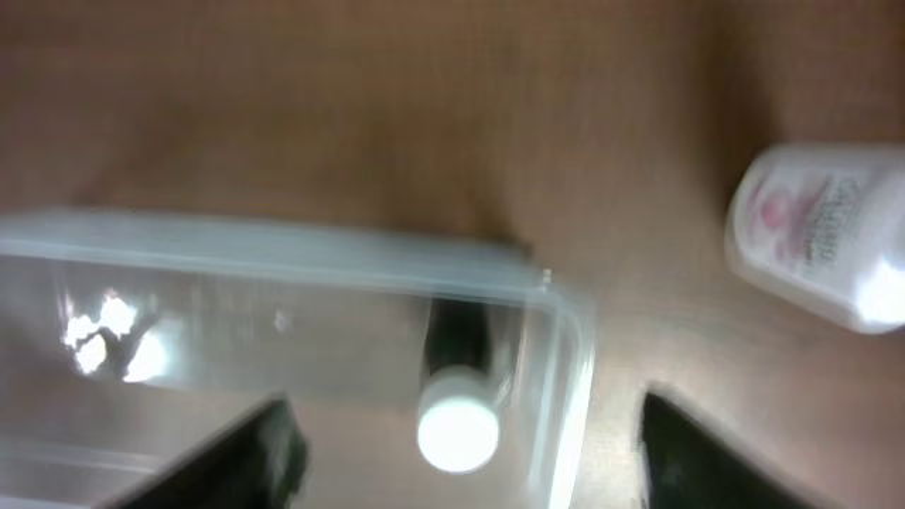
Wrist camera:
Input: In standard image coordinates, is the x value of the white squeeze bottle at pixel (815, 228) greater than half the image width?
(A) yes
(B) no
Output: (A) yes
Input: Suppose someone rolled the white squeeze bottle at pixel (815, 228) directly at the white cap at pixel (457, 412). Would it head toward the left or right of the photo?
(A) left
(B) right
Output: (A) left
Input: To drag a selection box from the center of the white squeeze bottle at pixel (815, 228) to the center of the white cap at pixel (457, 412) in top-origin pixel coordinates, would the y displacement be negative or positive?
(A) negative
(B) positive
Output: (B) positive
